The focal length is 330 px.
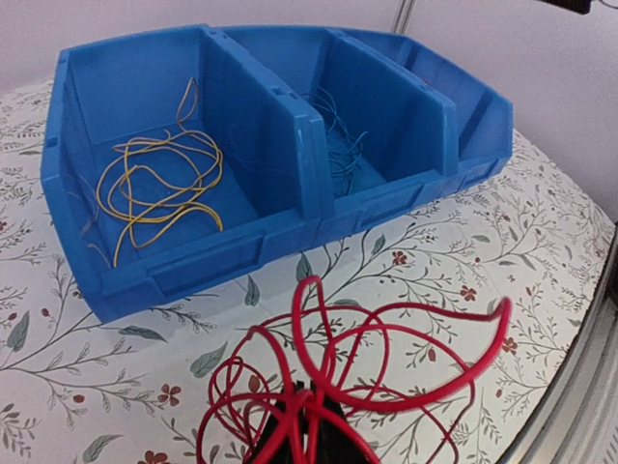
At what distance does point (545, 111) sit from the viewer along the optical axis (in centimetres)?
54.7

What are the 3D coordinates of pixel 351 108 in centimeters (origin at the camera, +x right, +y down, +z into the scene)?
(5.1, -13.6, 35.9)

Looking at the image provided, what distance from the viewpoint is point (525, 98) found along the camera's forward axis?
575 mm

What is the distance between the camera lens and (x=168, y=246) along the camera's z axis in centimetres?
23.7

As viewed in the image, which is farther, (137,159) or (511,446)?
(137,159)

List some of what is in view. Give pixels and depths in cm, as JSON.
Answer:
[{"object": "blue bin", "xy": [193, 261], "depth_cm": 17.9}]

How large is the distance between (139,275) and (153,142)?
0.633 feet

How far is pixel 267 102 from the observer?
203mm

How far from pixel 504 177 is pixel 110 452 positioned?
0.543m

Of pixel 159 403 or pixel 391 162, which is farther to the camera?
pixel 391 162

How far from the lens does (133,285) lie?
15.9cm

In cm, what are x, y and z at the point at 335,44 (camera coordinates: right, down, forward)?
(3.4, -21.3, 34.3)

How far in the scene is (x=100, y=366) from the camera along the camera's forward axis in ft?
0.566

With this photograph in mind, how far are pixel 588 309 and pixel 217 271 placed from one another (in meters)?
0.410

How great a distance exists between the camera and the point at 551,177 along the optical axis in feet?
1.569

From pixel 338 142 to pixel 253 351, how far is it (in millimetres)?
260

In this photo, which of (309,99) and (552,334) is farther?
(309,99)

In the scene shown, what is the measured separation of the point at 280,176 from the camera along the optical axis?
0.716ft
